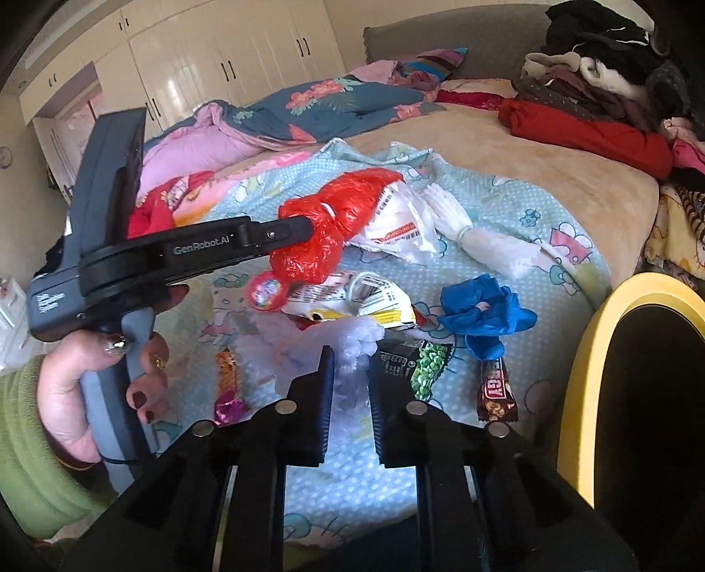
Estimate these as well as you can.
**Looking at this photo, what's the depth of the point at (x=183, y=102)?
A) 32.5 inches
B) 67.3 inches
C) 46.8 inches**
B)

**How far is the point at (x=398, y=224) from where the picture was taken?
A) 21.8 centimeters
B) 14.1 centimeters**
A)

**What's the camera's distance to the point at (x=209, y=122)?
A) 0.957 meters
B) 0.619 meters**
A)

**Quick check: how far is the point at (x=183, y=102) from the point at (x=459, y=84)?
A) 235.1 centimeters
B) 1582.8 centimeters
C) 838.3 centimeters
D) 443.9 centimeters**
A)

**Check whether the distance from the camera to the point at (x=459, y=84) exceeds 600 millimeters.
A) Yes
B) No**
A)

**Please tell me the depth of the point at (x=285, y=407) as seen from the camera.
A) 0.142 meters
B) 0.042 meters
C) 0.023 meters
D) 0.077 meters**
D)

